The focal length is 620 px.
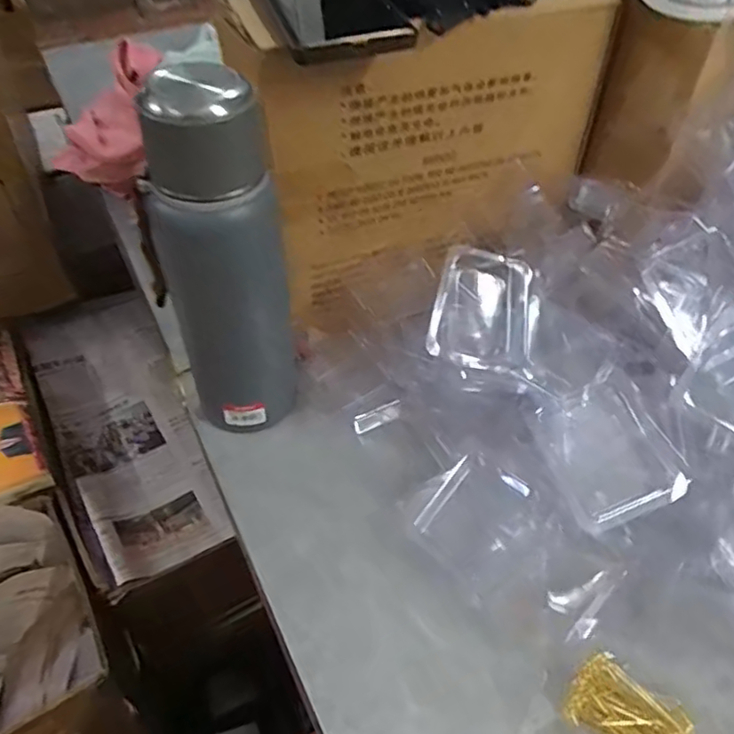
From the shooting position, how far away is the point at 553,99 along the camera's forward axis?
0.50m

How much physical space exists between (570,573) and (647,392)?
0.493ft

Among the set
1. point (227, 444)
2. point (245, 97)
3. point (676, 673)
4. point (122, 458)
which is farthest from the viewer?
point (122, 458)

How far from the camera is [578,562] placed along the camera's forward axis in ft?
1.46

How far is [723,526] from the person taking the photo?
43.6 centimetres

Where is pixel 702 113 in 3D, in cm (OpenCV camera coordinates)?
(25.9, -19.6, 48.3)

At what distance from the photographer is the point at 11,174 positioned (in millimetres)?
999

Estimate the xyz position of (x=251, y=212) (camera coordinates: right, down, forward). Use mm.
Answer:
(-71, -95, 385)

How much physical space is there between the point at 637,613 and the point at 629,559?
3.6cm

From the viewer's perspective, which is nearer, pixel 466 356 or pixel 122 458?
pixel 466 356

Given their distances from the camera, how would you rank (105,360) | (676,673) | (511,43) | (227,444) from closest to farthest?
(676,673), (511,43), (227,444), (105,360)

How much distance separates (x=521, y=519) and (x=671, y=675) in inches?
5.29

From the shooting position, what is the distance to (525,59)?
0.47 meters

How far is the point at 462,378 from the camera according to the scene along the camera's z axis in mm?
510

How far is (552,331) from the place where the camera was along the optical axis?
0.50m

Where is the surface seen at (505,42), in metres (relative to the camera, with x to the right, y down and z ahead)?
(0.100, -0.235, 0.453)

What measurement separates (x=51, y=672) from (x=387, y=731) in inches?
35.77

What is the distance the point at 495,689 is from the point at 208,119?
0.39m

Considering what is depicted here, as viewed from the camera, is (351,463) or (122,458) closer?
(351,463)

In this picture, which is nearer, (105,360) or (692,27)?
(692,27)

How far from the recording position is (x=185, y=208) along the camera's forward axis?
1.205ft

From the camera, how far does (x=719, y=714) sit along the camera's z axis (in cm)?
39.3

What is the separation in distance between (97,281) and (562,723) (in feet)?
3.80
